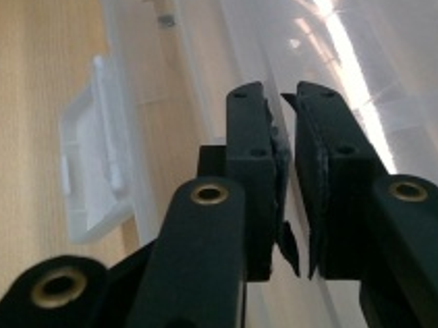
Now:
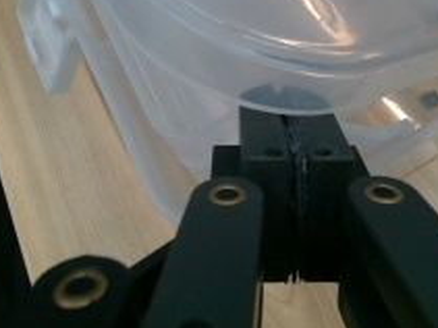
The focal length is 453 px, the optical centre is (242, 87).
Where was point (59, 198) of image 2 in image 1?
out of view
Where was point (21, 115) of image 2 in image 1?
[26, 219]
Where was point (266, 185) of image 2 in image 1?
on the gripper
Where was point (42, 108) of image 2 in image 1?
[51, 218]
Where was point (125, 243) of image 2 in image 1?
out of view
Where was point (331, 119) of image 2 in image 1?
on the gripper
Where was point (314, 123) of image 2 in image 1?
on the gripper
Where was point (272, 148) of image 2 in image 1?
on the gripper
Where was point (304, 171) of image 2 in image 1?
on the gripper
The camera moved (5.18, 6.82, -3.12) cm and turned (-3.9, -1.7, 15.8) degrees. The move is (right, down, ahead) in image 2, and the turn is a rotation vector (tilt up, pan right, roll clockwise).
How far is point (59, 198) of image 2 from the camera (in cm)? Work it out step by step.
Same point in image 1: out of view, so can't triangulate
Estimated depth ≈ 26.4 cm
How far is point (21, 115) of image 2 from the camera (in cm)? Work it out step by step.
Same point in image 1: (26, 219)
Lens distortion: small
Without the rotation = (26, 219) rotated by (3.9, 1.7, -15.8) degrees = (85, 235)
Parallax in y = 235 - 115 = 120 px
Pixels from centre = 235 - 87 = 148 px
Depth = (focal length * move down - pixels from centre * move ahead) / parallax = (453 * 6.82 - 148 * (-3.12)) / 120 = (3089.46 - (-461.76)) / 120 = 3551.22 / 120 = 29.6 cm
